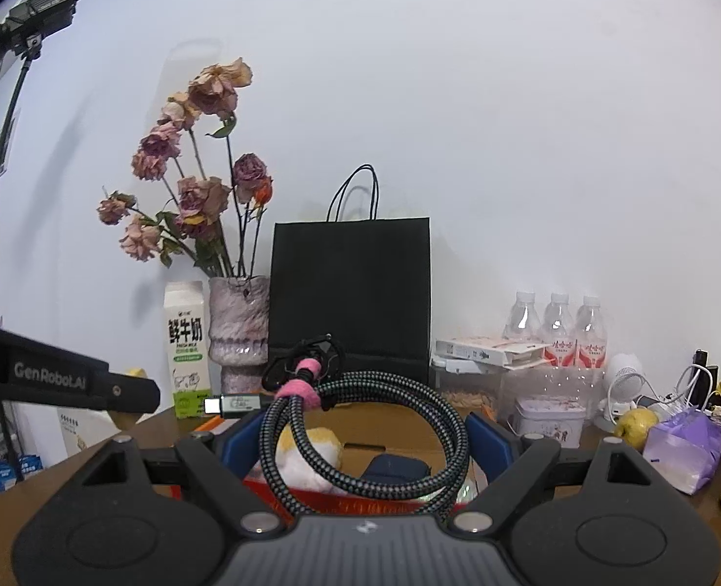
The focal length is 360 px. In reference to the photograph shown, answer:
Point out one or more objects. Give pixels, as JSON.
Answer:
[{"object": "coiled braided cable", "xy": [392, 417]}]

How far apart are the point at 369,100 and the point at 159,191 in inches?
20.79

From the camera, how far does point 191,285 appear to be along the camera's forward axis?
59.6cm

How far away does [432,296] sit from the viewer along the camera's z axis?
623 millimetres

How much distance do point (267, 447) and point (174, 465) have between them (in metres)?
0.040

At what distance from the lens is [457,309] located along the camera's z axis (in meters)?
0.613

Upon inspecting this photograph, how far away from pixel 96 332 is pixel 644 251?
1334 millimetres

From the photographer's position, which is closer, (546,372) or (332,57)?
(546,372)

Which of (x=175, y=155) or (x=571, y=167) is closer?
(x=175, y=155)

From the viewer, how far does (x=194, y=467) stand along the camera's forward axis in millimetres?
69

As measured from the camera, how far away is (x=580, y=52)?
0.528m

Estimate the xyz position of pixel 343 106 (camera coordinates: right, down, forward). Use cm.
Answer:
(-3.5, -37.0, 65.0)

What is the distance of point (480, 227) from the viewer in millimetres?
600

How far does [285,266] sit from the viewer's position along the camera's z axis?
56.7 cm

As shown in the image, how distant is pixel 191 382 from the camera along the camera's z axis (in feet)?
1.853

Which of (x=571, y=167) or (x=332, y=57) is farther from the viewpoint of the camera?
(x=332, y=57)

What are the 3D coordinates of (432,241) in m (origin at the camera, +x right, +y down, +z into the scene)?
(0.125, -0.091, 0.620)

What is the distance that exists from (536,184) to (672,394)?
472mm
